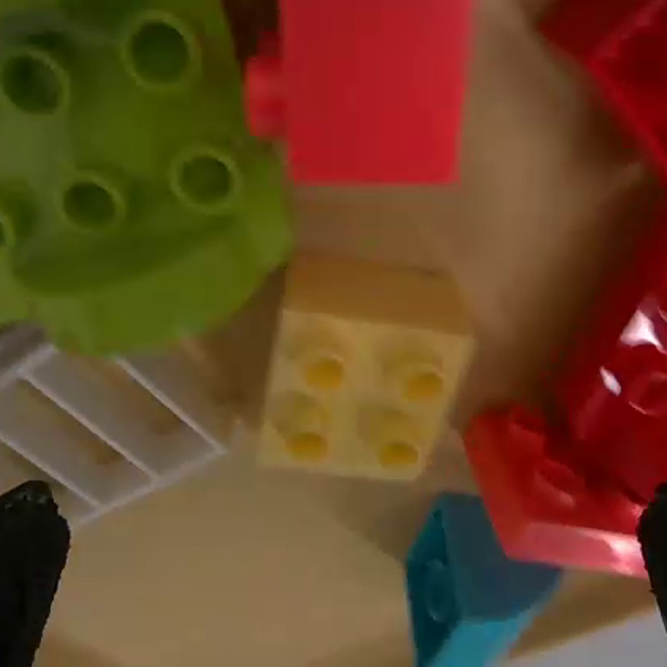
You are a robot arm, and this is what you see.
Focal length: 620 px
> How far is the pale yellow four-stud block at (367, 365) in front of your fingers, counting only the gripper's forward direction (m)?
About 0.018 metres along the axis.
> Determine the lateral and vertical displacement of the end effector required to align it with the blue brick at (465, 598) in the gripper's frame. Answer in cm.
Shift 2.6 centimetres to the right and 4.6 centimetres down.
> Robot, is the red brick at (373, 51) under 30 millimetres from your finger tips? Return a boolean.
False
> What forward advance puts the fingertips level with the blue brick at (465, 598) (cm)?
Looks like 2.1 centimetres.
